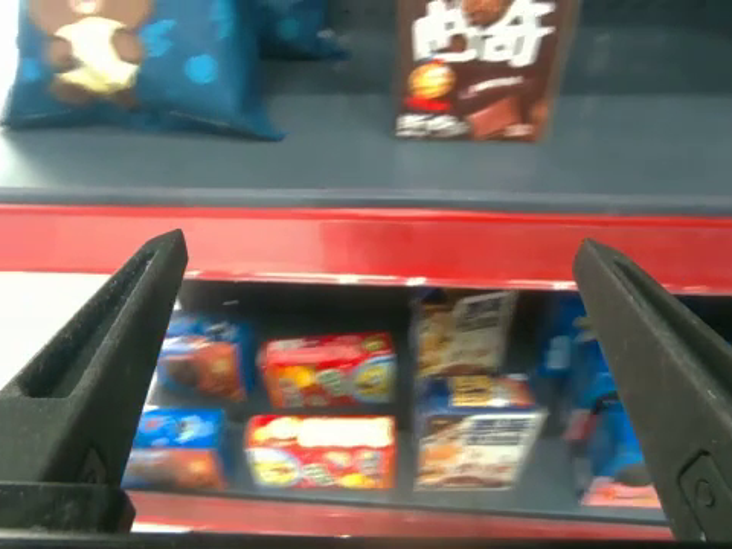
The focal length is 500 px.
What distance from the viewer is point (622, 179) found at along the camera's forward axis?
0.950 feet

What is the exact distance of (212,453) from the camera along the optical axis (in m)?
0.520

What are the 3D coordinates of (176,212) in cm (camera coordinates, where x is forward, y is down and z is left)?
(28.3, -3.6, 10.9)

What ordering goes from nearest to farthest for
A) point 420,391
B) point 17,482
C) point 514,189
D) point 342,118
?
point 17,482 → point 514,189 → point 342,118 → point 420,391

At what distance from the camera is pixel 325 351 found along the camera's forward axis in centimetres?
61.6

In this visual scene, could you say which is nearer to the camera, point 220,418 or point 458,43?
point 458,43

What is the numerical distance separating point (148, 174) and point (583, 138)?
0.273 metres

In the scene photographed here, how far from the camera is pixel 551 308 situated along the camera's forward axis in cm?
65.3

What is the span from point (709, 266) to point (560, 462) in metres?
0.400

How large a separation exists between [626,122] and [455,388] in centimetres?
27.3

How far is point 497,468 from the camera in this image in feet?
1.783

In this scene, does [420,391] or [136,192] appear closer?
[136,192]

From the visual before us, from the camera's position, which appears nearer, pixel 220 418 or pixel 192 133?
pixel 192 133

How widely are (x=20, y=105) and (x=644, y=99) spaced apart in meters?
0.433

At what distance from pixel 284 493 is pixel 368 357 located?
0.183 m

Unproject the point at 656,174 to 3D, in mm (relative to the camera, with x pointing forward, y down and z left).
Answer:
(292, -57, -165)

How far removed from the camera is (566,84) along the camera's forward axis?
38.2cm

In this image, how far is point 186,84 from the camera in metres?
0.295

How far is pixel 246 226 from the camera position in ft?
0.921

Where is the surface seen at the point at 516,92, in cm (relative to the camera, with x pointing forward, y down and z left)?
(29.7, -10.6, -8.7)

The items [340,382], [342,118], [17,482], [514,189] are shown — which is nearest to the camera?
[17,482]

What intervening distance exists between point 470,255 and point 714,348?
189 millimetres

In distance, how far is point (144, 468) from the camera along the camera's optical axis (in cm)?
54.0
